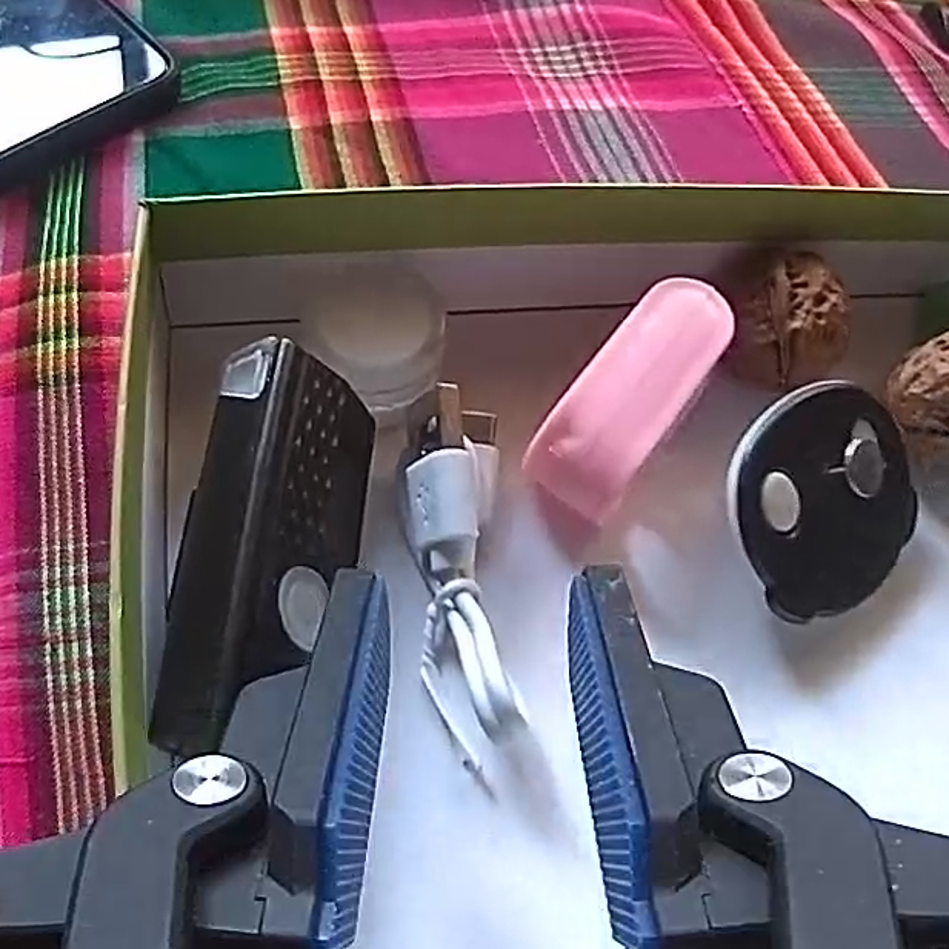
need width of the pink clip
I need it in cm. 1.8
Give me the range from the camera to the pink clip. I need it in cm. 16.2
